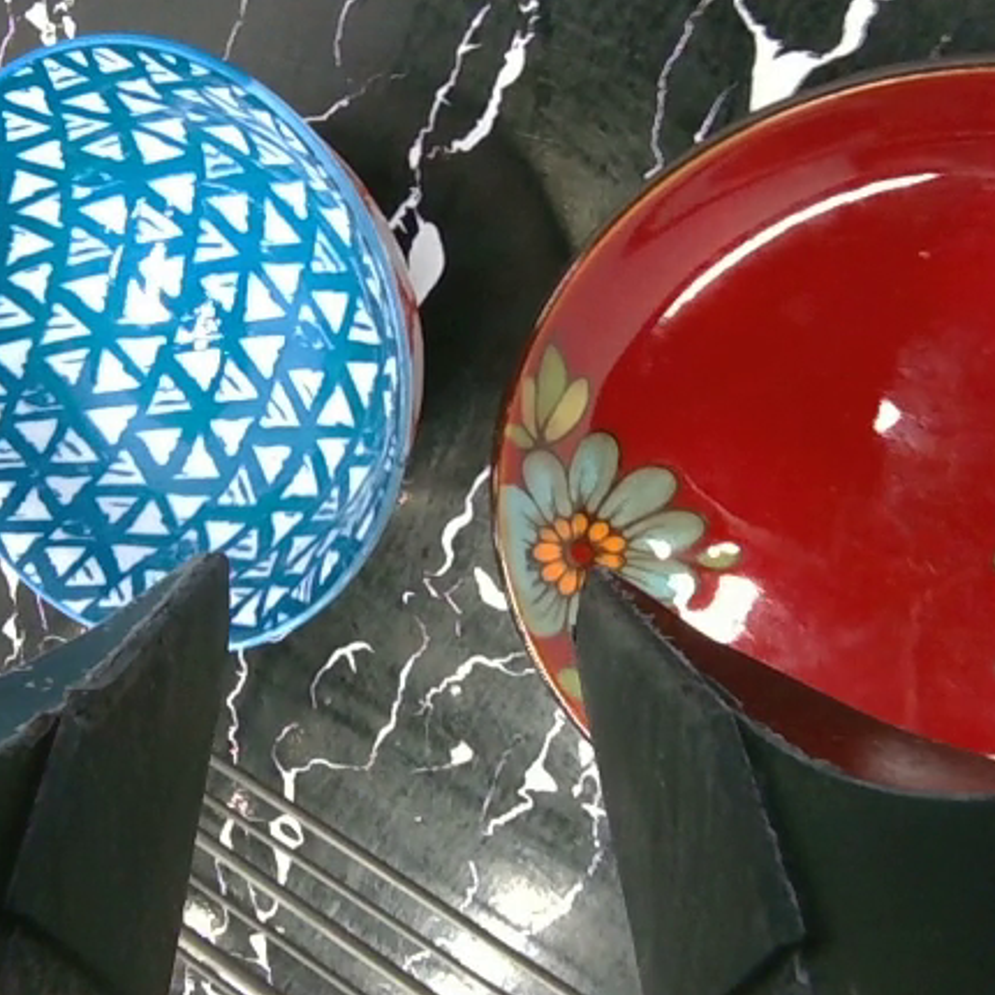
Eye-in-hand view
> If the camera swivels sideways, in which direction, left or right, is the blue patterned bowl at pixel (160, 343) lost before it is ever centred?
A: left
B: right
B
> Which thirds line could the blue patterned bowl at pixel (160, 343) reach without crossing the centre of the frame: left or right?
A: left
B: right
A
